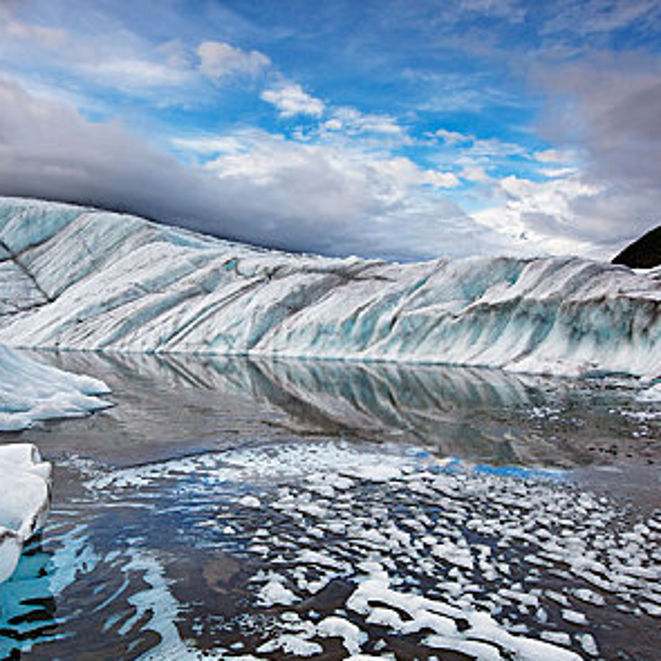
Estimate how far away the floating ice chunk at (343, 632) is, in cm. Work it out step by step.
Endpoints: (316, 625), (361, 650)
Actual span ≈ 31.2 cm
Span in the image = sqrt((361 - 316)^2 + (650 - 625)^2) = 51 px
Focal length ≈ 570 px
Distance from the camera = focal length * actual span / span in the image = 570 * 31.2 / 51 = 348.7 cm
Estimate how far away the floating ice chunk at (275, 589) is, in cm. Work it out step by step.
Endpoints: (268, 578), (291, 605)
Actual span ≈ 24.2 cm
Span in the image = sqrt((291 - 268)^2 + (605 - 578)^2) = 35 px
Distance from the camera = focal length * actual span / span in the image = 570 * 24.2 / 35 = 394.1 cm
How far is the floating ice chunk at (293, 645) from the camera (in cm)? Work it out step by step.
Endpoints: (260, 645), (322, 651)
Actual span ≈ 36.0 cm
Span in the image = sqrt((322 - 260)^2 + (651 - 645)^2) = 62 px
Distance from the camera = focal length * actual span / span in the image = 570 * 36.0 / 62 = 331.0 cm
